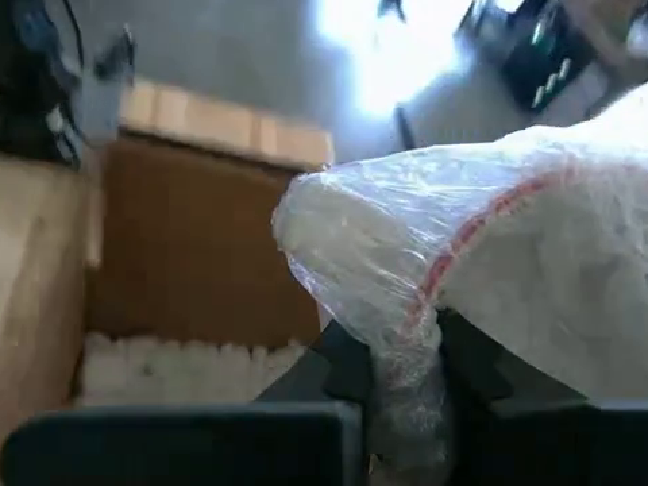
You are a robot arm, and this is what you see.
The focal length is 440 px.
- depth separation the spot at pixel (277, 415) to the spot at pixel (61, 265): 40 cm
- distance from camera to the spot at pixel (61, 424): 4 cm
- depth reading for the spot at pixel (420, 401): 8 cm
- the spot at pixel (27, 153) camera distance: 48 cm
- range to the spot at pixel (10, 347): 39 cm
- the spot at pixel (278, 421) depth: 3 cm
